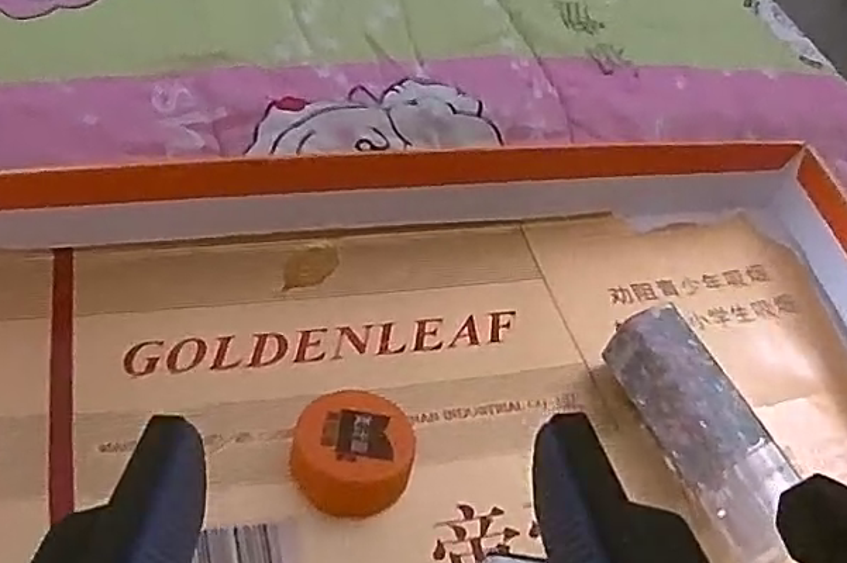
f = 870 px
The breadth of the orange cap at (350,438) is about 0.028 metres.
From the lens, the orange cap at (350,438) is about 0.201 metres away.
